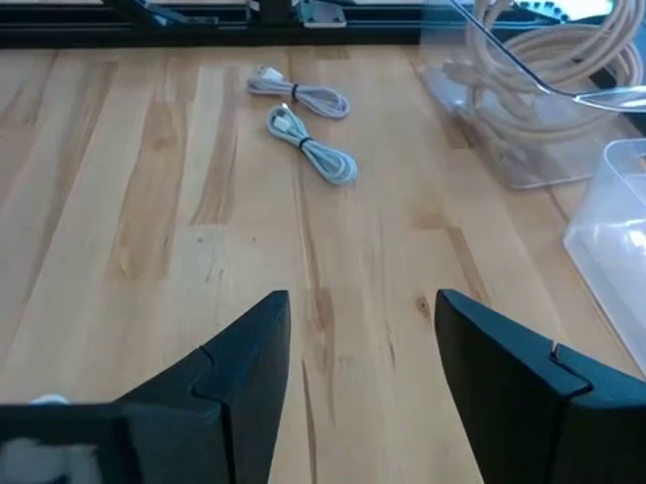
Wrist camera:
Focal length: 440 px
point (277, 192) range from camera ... 0.356 metres
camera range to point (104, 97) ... 0.433 metres
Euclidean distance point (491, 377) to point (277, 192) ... 0.293 metres
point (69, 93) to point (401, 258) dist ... 0.369 metres
